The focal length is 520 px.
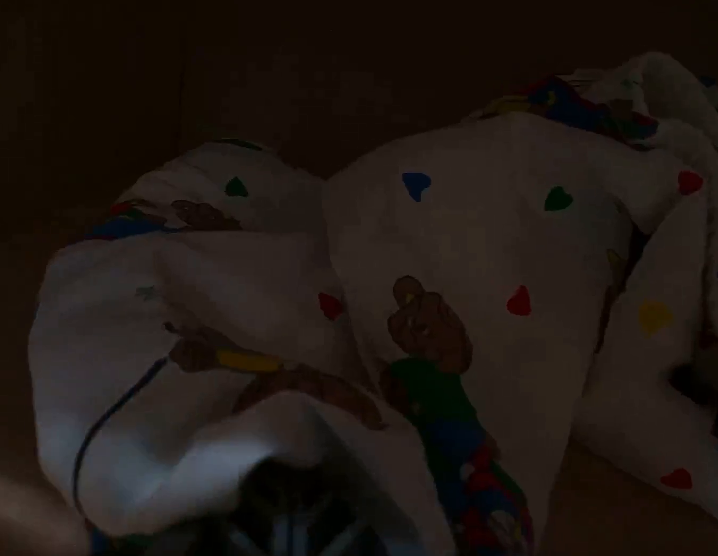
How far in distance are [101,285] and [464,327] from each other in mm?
92

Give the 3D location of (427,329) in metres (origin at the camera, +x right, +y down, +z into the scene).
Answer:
(0.019, 0.013, 0.139)

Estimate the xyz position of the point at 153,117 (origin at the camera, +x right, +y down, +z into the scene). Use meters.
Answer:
(-0.117, -0.095, 0.291)

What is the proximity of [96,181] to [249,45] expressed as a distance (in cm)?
12.1

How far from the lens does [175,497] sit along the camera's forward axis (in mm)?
78

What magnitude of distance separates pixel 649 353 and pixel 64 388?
0.16 meters

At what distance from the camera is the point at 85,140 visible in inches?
9.34

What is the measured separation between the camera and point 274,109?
311 millimetres

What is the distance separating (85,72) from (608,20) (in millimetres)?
261

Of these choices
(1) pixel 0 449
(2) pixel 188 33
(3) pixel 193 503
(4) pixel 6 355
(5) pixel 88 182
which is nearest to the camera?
(3) pixel 193 503

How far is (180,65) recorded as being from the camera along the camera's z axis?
30.5cm

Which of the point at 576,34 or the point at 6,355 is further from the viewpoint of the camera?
the point at 576,34

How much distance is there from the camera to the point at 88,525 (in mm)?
91

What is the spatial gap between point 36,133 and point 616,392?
24.0cm

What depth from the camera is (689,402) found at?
155 mm

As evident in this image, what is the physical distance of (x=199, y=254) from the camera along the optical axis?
12.5cm

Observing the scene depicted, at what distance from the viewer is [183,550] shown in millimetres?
71

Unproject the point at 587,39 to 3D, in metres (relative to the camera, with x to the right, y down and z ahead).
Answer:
(0.121, -0.126, 0.274)

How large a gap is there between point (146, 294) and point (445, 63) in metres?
0.24

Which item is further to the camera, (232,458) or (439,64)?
(439,64)

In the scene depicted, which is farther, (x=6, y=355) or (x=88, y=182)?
(x=88, y=182)

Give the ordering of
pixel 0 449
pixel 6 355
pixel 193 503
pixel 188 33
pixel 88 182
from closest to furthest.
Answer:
pixel 193 503 → pixel 0 449 → pixel 6 355 → pixel 88 182 → pixel 188 33

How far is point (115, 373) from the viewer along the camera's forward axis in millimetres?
91
